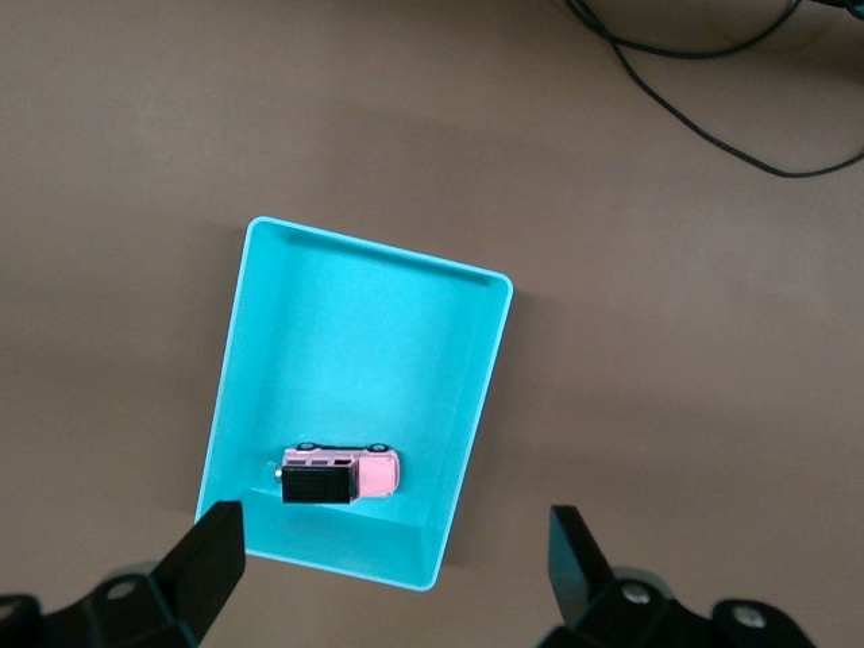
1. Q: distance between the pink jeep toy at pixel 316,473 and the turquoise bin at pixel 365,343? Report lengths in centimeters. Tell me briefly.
Roughly 14.5 centimeters in a straight line.
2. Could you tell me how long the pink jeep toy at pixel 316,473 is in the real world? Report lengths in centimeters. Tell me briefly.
around 12.8 centimeters
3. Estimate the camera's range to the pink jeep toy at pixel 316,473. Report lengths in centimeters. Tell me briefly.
Roughly 53.9 centimeters.
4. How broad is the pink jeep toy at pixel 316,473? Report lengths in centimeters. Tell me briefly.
About 5.9 centimeters, judging by the image.
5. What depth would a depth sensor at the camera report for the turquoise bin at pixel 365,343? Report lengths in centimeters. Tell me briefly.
57.3 centimeters from the camera.
